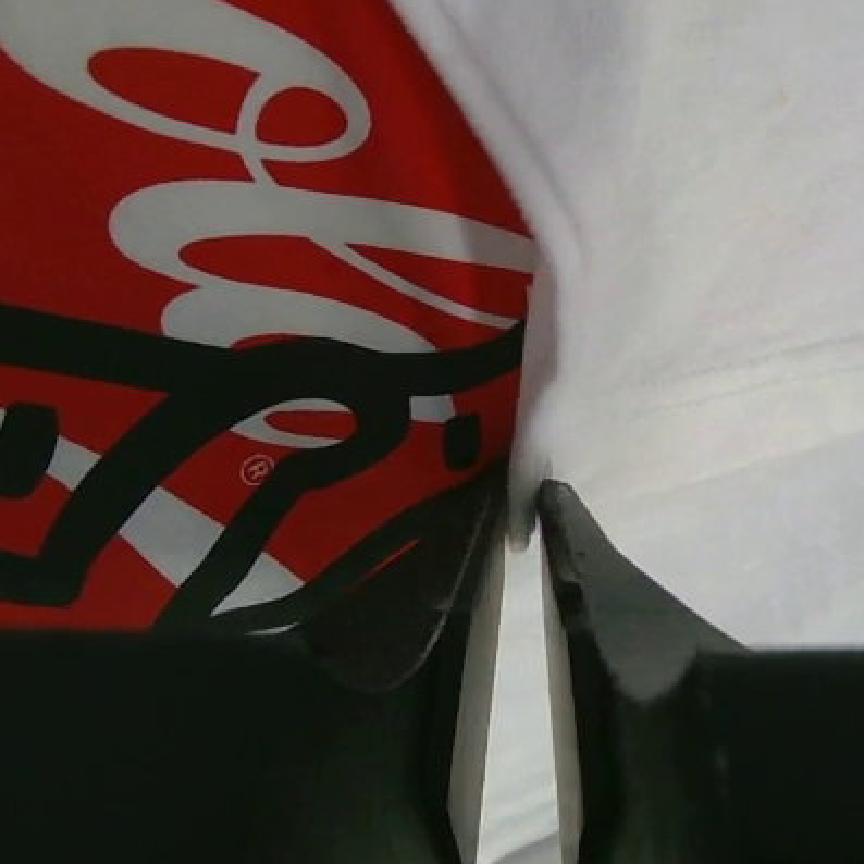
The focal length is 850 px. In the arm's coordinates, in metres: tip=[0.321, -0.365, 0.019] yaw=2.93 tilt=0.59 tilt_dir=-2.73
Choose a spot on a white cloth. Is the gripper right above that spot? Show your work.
White cloth: pixel (849, 136)
Where the gripper would land: (514, 497)
Offset right in the image: about 0.066 m
Offset up in the image: about 0.056 m
Image right, in the arm's axes = (cos(yaw), sin(yaw)) = (cos(2.93), sin(2.93)) = (-0.978, 0.210)
Image up, in the arm's axes = (-sin(yaw), cos(yaw)) = (-0.210, -0.978)
Move = offset right * image right + offset up * image up = 0.066 * (-0.978, 0.210) + 0.056 * (-0.210, -0.978) = (-0.076, -0.041) m
Target = tip + move = (0.321, -0.365) + (-0.076, -0.041) = (0.245, -0.406) m
Distance to move = sqrt((-0.076)^2 + (-0.041)^2) = 0.086 m
Lined up (within 0.02 m)? 0.086 >= 0.02, so no
